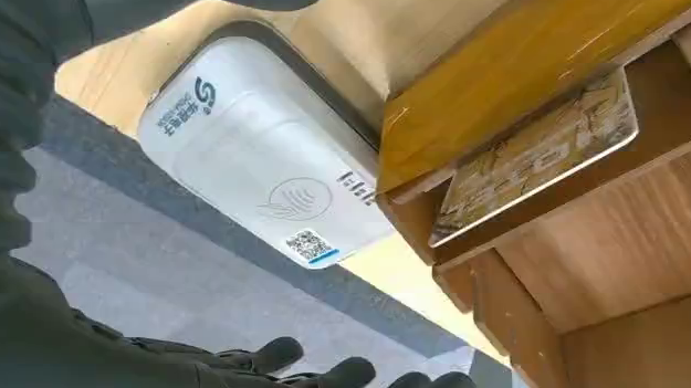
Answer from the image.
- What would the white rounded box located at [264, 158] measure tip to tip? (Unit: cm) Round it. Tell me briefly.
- Maybe 12 centimetres.
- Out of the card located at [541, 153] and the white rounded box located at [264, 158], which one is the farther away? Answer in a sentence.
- The white rounded box is deeper.
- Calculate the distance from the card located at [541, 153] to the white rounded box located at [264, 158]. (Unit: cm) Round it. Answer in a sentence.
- I'd say 13 centimetres.
